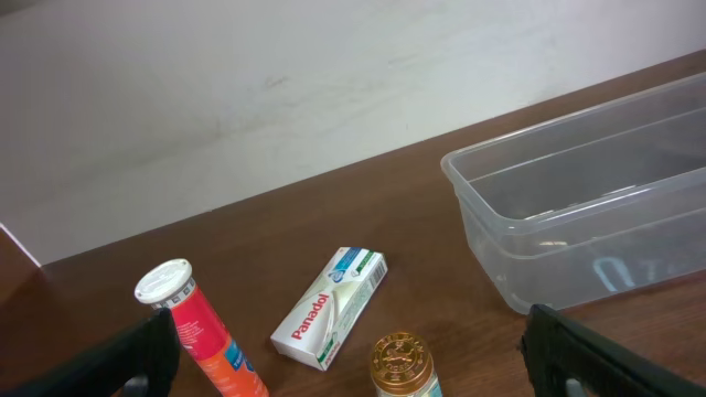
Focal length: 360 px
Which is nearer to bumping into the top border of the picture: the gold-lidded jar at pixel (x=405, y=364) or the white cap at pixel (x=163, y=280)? The white cap
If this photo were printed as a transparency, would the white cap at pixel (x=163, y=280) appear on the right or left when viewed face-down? Right
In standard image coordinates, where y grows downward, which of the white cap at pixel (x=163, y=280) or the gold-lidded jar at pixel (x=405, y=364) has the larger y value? The gold-lidded jar
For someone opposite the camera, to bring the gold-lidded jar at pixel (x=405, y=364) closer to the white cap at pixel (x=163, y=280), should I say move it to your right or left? Right
